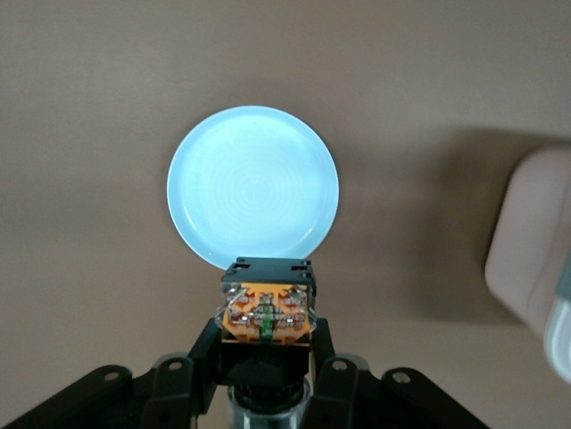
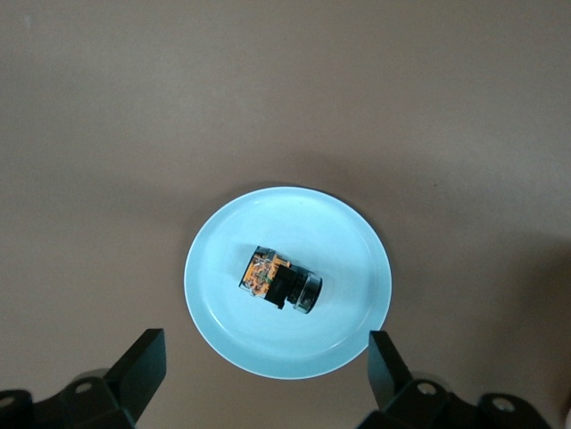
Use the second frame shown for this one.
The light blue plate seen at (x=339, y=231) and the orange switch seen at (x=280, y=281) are 7 cm apart.
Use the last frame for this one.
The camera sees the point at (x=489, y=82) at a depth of 28 cm.
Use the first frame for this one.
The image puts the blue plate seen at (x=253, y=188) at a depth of 39 cm.
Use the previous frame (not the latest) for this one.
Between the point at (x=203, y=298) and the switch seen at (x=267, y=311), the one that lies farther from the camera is the point at (x=203, y=298).
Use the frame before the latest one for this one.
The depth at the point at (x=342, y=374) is 11 cm.
